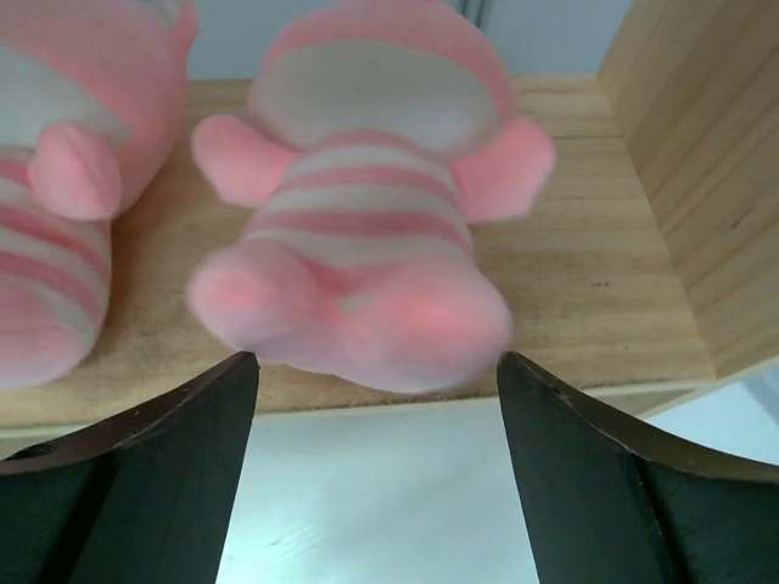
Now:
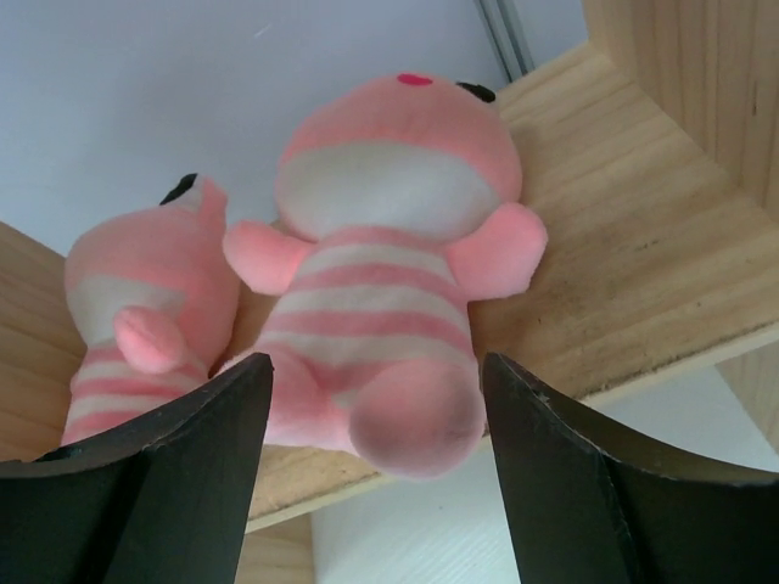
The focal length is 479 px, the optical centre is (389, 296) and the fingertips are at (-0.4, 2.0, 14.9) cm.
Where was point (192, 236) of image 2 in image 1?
[162, 64]
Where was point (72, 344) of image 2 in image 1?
out of view
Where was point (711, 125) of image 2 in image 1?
[680, 213]
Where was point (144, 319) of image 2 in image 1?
[95, 150]
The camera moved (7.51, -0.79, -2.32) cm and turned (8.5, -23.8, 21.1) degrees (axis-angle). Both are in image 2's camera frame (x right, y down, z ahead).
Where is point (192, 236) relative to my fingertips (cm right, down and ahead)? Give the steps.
In image 1: (162, 64)
Lens distortion: small
Without the rotation = (162, 64) rotated by (-8.5, 23.8, -21.1) degrees = (333, 214)
Parallax in x = 333 − 192 = 141 px
Pixels from centre = 333 − 389 = -56 px
Depth = (focal length × move right − pixels from centre × move ahead) ÷ parallax = (479 × 7.51 − (-56) × (-2.32)) ÷ 141 = (3597.29 − 129.92) ÷ 141 = 3467.37 ÷ 141 = 24.6 cm
Right of the camera = (x − centre x) × depth ÷ focal length = (192 − 389) × 24.6 ÷ 479 = -10.1 cm
Down from the camera = (y − centre y) × depth ÷ focal length = (236 − 296) × 24.6 ÷ 479 = -3.1 cm
Offset = (right, down, depth) − fingertips = (-10.1, -3.1, 24.6) − (-0.4, 2.0, 14.9) = (-9.7, -5.1, 9.7) cm
Between the fingers? no
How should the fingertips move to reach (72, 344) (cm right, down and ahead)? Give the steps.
In image 1: out of view, so can't triangulate
Depth by eye ≈ 31.1 cm
Right of the camera ≈ -20.9 cm
Down from the camera ≈ 3.2 cm
Offset = (right, down, depth) − fingertips = (-20.9, 3.2, 31.1) − (-0.4, 2.0, 14.9) = (-20.5, 1.2, 16.2) cm
Between the fingers? no
